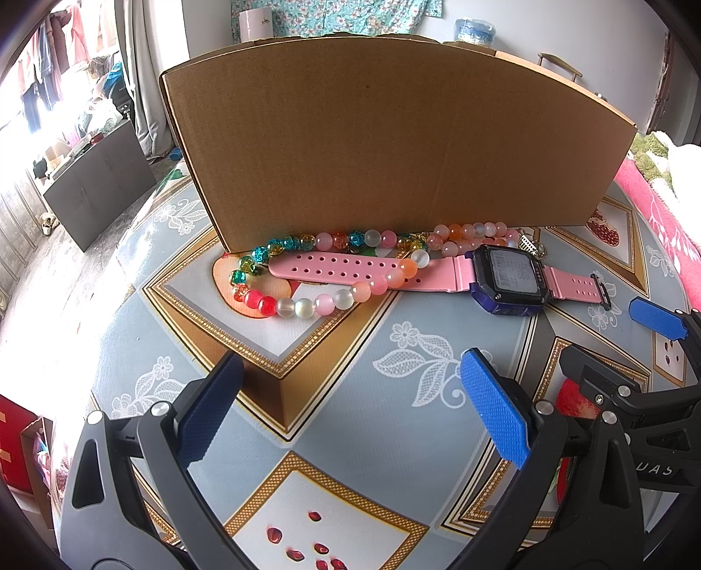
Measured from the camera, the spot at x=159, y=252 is 6.8 inches away.
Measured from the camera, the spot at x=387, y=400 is 4.6 inches away.
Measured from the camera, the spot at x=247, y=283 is 6.0 inches away.
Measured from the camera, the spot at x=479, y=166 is 5.1 inches away.
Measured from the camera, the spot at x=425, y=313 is 5.7 inches away.
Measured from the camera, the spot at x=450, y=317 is 5.6 inches away.
